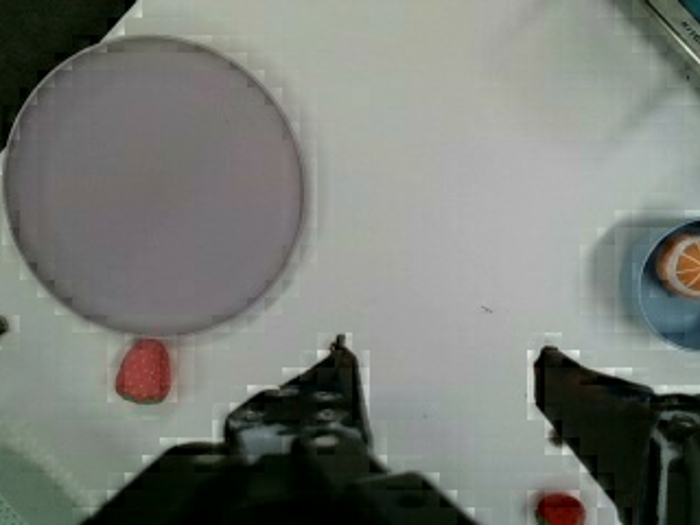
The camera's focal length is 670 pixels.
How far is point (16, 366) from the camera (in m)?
0.552
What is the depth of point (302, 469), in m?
0.103
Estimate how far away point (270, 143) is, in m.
0.548
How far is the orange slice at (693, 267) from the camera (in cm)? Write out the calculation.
Physical size ≈ 4.6 cm
Endpoints: (693, 237), (693, 296)
Size in pixels = 296 - 237 = 59 px
Distance = focal length * physical size / size in pixels = 670 * 4.6 / 59 = 52.2 cm
